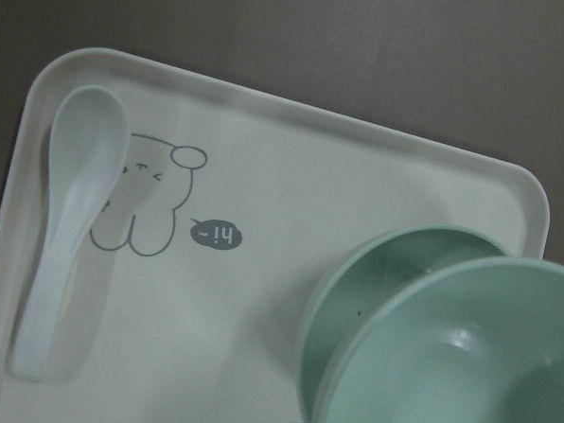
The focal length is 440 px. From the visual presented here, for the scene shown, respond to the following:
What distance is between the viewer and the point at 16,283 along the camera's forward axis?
21.0 cm

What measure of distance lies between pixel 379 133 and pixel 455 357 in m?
0.13

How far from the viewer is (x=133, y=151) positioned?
0.23m

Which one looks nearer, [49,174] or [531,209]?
[49,174]

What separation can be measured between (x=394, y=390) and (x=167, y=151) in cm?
16.1

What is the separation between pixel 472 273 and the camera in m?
0.18

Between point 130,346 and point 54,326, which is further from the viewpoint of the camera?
point 130,346

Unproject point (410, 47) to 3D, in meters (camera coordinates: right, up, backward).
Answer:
(0.077, 0.099, -0.267)

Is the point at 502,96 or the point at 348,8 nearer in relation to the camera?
the point at 348,8

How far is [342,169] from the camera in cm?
25.7

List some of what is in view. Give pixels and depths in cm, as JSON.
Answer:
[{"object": "held bowl", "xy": [471, 354], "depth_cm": 20.0}, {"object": "white spoon", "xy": [63, 230], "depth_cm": 21.1}]

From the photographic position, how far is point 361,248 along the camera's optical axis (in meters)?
0.25

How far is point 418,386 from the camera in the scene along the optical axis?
197 mm

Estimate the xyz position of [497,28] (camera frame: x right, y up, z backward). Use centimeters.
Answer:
(13.7, 11.6, -28.0)

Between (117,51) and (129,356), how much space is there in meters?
0.16

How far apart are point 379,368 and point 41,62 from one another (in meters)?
0.22

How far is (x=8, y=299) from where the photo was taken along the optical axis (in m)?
0.21

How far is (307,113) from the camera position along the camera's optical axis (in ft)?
0.81
